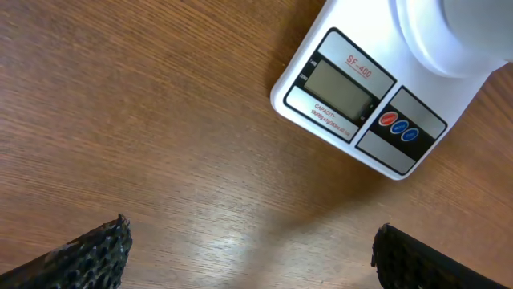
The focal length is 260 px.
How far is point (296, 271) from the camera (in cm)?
25.1
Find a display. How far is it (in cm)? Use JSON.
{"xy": [330, 85], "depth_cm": 17.5}
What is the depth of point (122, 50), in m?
0.148
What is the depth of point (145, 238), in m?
0.191
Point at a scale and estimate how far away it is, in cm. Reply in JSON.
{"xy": [377, 95], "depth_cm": 18.7}
